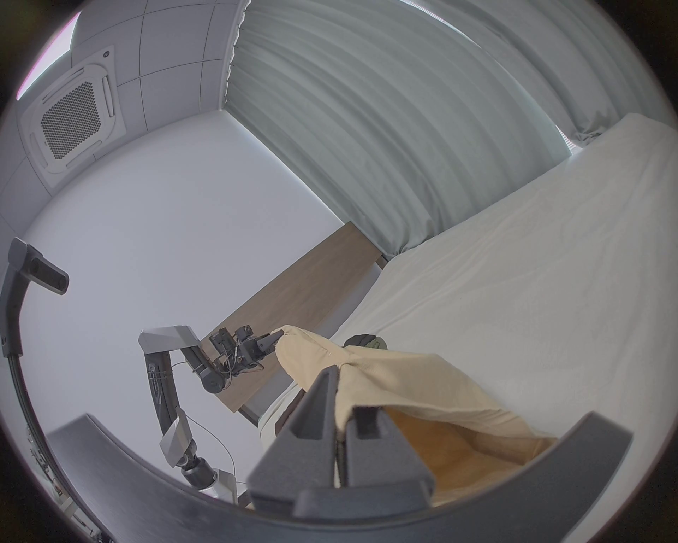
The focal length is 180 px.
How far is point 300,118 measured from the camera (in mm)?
1145

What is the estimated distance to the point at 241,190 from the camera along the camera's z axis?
4.162ft

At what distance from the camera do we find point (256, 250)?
3.862ft

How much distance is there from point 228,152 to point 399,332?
1.904 meters

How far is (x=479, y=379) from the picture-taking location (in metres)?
0.245

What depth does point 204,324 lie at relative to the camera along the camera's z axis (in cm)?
87.7

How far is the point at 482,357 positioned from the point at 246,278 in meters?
1.183

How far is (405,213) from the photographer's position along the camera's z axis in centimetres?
120.5

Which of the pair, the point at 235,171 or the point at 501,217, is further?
the point at 235,171

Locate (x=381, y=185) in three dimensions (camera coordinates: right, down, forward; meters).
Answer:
(0.300, -0.602, 1.185)

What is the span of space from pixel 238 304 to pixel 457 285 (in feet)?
3.605

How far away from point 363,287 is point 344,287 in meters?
0.172

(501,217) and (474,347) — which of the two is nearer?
(474,347)

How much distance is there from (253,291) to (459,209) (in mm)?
1365

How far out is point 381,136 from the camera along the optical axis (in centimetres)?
96.8

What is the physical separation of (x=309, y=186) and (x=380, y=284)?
1.036 m

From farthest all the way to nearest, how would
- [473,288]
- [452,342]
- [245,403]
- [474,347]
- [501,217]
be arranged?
[245,403], [501,217], [473,288], [452,342], [474,347]

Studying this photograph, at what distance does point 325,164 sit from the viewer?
1.307 m

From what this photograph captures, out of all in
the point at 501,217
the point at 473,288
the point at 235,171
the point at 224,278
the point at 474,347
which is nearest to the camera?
the point at 474,347

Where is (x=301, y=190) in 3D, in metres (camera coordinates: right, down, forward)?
(-0.316, -0.708, 1.507)

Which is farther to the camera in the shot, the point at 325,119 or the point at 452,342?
the point at 325,119

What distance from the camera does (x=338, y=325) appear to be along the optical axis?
3.845 ft

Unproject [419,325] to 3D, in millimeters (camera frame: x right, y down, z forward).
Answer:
(260, 170, 542)
